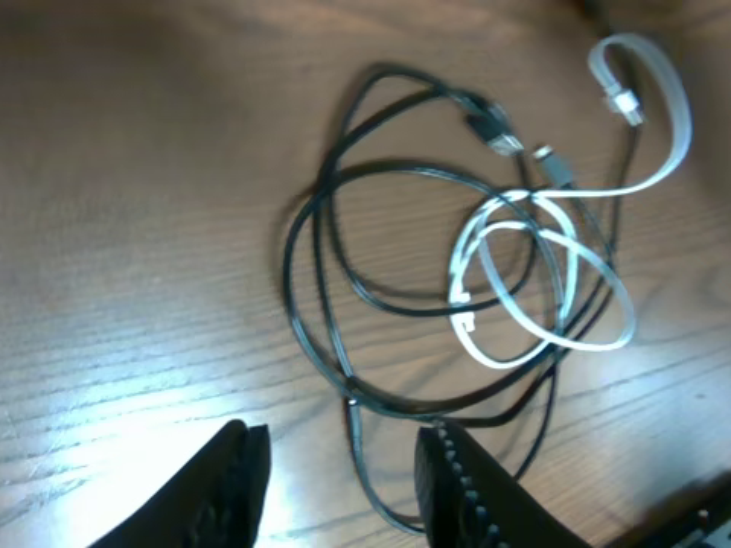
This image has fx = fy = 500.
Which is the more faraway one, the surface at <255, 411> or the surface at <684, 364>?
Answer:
the surface at <684, 364>
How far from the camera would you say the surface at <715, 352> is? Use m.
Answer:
0.437 meters
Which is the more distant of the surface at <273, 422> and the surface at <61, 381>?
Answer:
the surface at <273, 422>
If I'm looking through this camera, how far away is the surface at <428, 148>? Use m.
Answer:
0.275 meters
